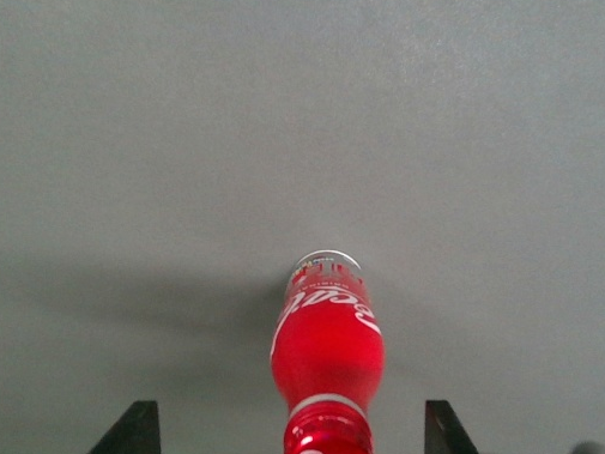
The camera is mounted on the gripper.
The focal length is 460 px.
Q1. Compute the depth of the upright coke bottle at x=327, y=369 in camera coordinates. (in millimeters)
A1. About 183 mm.

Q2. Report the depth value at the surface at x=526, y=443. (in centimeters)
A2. About 32.7 cm.

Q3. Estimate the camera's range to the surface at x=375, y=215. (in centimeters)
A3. About 30.1 cm.

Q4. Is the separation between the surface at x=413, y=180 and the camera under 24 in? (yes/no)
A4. Yes.

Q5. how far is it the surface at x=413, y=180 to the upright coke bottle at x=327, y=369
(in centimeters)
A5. About 15.5 cm.

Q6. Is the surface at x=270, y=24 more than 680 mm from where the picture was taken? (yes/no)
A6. No.

